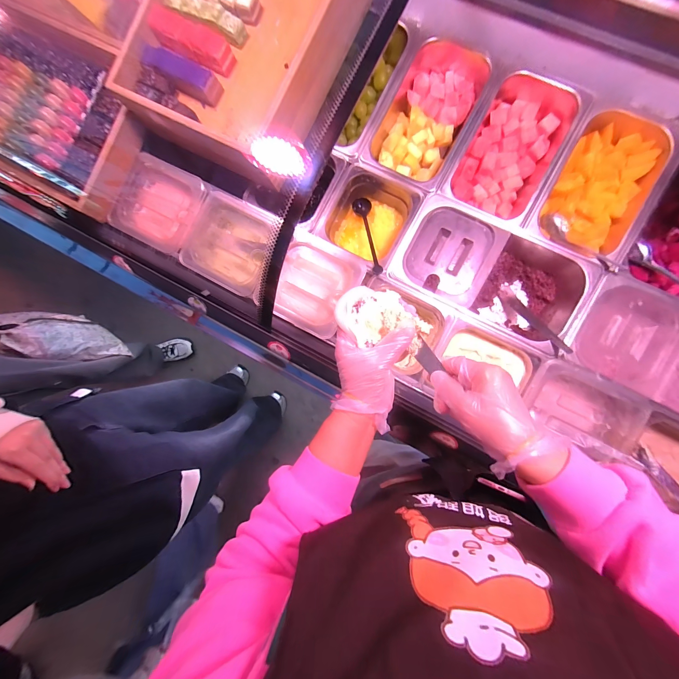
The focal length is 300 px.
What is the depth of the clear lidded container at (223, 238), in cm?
61.8
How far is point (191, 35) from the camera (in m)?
0.489
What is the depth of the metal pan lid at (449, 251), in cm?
54.0
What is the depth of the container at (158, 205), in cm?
62.1
